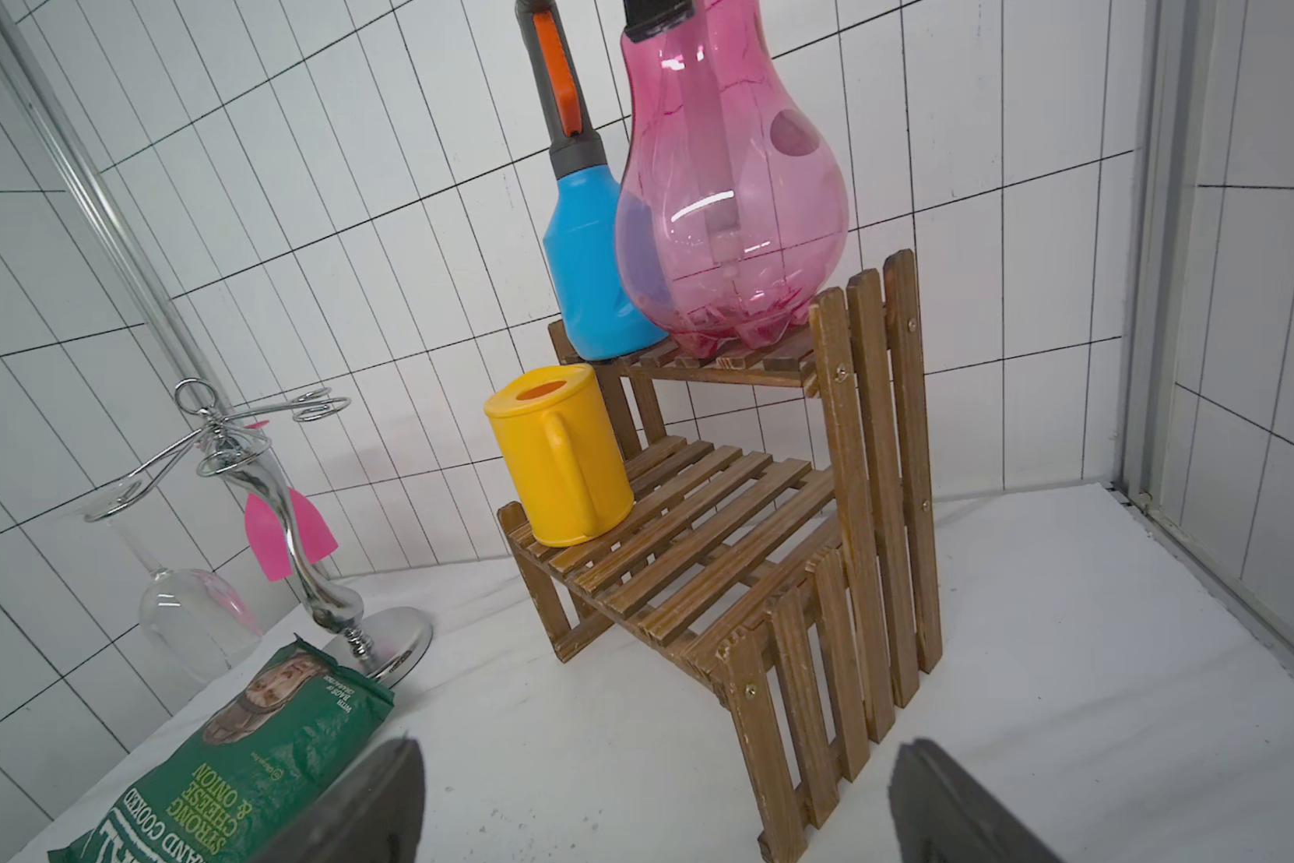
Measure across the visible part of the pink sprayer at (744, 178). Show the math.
True size: about 12.6 cm
Edge pixels: (624, 178), (842, 178)
Size in the image = 842 - 624 = 218 px
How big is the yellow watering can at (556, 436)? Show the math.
True size: about 13.9 cm
Edge pixels: (531, 371), (596, 536)
Size in the image = sqrt((596 - 531)^2 + (536 - 371)^2) = 177 px
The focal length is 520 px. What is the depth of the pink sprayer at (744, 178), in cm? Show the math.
Depth = focal length * true size / size in the image = 520 * 12.6 / 218 = 30.1 cm
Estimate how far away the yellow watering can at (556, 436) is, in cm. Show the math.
Depth = focal length * true size / size in the image = 520 * 13.9 / 177 = 40.8 cm
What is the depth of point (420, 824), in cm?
9.5
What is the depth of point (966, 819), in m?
0.073
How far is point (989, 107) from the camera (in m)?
0.479
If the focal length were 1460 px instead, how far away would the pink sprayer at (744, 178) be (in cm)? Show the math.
Depth = focal length * true size / size in the image = 1460 * 12.6 / 218 = 84.4 cm
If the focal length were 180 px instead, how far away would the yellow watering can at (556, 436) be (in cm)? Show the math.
Depth = focal length * true size / size in the image = 180 * 13.9 / 177 = 14.1 cm
